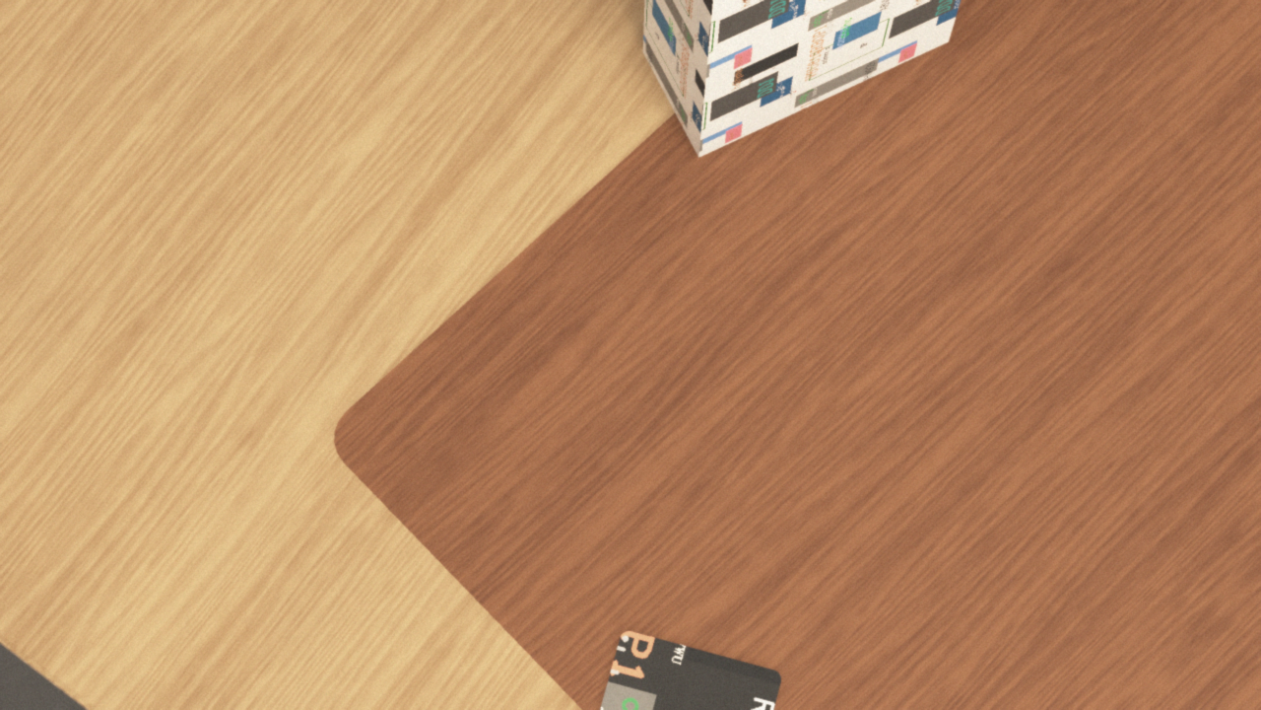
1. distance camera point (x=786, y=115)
I'd estimate 96.6 centimetres.
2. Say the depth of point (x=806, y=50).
Around 91.4 centimetres.
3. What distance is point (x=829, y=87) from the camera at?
It's about 95.9 centimetres away.
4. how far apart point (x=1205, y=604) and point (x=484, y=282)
I'd say 26.1 centimetres.
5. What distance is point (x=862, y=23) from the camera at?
It's 91.5 centimetres away.
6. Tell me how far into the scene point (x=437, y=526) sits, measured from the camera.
Somewhere near 92.6 centimetres.
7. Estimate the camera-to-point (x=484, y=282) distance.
I'd estimate 95.0 centimetres.
